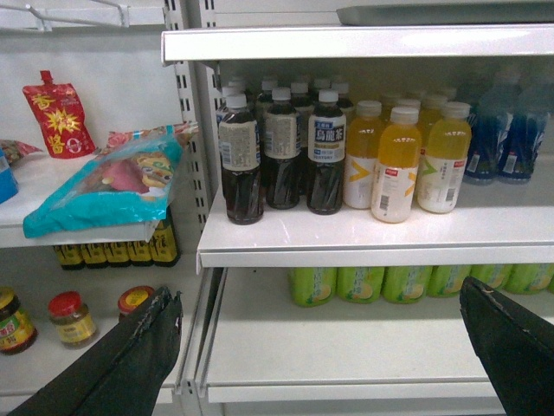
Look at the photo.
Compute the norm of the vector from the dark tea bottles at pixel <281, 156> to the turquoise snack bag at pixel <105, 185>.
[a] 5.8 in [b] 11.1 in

[b] 11.1 in

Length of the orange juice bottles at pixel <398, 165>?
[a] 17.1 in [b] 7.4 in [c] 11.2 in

[b] 7.4 in

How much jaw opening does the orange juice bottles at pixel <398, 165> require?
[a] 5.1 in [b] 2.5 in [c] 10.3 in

[b] 2.5 in

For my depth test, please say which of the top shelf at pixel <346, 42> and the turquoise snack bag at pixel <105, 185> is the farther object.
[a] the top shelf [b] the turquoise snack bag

[b] the turquoise snack bag

